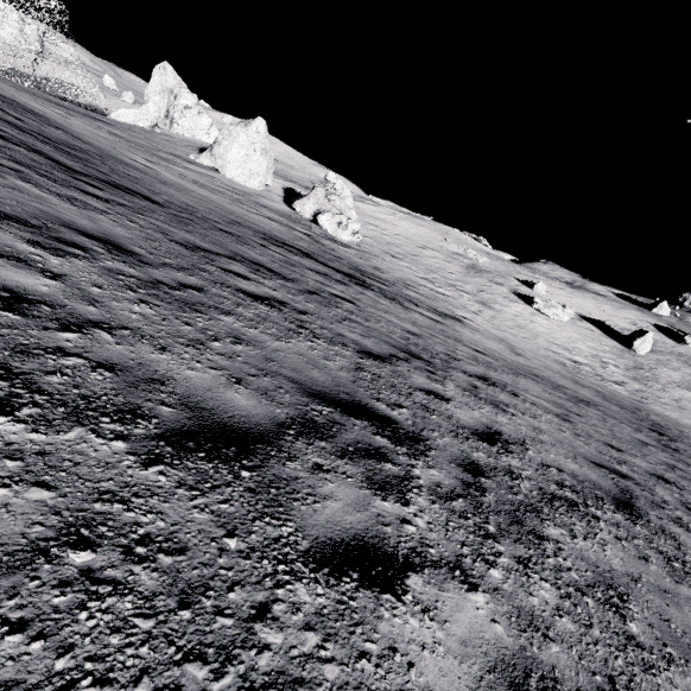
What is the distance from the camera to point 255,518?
2066mm

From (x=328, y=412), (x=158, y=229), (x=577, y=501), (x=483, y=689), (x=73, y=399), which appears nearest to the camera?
(x=483, y=689)

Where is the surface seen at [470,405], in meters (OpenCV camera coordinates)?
(2.10, 1.00, 6.51)

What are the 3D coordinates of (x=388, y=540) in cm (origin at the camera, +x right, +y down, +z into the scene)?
(27, 123, 244)

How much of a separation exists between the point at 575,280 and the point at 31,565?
257 feet

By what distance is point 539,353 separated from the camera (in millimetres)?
25508

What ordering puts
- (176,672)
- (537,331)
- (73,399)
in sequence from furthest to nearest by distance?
(537,331)
(73,399)
(176,672)

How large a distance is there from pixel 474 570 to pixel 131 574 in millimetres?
2109

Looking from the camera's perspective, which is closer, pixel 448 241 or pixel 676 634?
pixel 676 634

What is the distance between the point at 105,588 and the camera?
4.63 ft

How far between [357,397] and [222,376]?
1684mm

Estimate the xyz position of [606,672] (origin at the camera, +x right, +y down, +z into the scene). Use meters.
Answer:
(1.54, 1.93, 2.36)

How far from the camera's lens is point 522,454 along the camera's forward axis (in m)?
5.47

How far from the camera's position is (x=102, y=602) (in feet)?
4.49

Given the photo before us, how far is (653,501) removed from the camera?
21.1ft

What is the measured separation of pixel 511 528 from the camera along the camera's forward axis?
3.35m

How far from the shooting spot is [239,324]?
183 inches

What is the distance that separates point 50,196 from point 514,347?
70.0ft

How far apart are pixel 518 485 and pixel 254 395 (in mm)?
3122

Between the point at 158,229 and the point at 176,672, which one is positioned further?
the point at 158,229

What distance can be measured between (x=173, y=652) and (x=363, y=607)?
3.00ft

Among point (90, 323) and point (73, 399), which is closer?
point (73, 399)

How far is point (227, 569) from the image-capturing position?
172 centimetres
